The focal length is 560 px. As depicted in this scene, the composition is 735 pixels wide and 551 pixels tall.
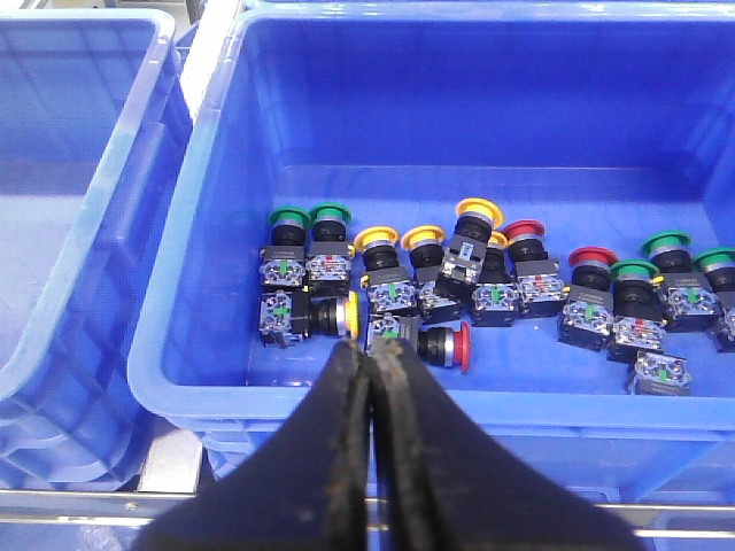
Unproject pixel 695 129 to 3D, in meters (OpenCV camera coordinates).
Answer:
(0.287, -0.108, 0.503)

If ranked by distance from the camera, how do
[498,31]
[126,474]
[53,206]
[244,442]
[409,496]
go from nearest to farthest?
[409,496] < [244,442] < [126,474] < [498,31] < [53,206]

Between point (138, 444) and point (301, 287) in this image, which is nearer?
point (138, 444)

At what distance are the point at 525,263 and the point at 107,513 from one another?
341 mm

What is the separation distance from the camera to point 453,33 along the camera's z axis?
0.432 meters

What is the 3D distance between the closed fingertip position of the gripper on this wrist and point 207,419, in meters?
0.173

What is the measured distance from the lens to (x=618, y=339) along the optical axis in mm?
410

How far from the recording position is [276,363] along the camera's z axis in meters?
0.422

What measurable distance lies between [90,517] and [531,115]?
1.470 feet

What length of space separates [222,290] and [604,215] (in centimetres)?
34.6

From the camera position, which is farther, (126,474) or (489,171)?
(489,171)

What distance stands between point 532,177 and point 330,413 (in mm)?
494

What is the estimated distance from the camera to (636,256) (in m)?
0.480

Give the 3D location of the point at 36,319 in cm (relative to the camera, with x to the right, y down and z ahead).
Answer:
(-15.9, 3.2, 27.4)

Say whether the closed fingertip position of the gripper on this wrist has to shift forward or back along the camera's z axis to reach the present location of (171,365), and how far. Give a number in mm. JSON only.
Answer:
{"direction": "forward", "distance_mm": 160}

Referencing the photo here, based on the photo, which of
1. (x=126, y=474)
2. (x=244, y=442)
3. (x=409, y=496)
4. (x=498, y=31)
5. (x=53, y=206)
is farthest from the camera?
(x=53, y=206)

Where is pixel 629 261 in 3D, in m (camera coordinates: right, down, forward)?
(0.204, 0.007, 0.445)

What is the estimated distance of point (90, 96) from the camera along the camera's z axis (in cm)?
48.7

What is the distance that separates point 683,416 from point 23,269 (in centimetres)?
48.4

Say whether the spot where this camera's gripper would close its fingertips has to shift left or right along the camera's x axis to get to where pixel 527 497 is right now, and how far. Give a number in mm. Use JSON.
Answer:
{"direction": "right", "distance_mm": 17}

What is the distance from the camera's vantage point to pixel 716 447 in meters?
0.267

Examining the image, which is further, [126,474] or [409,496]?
[126,474]

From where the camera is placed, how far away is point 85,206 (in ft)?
1.045

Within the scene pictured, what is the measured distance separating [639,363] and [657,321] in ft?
0.126

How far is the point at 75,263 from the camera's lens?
0.297 metres

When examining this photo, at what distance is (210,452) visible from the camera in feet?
1.115

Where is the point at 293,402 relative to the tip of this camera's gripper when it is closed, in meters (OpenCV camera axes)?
(-0.033, 0.033, 0.134)
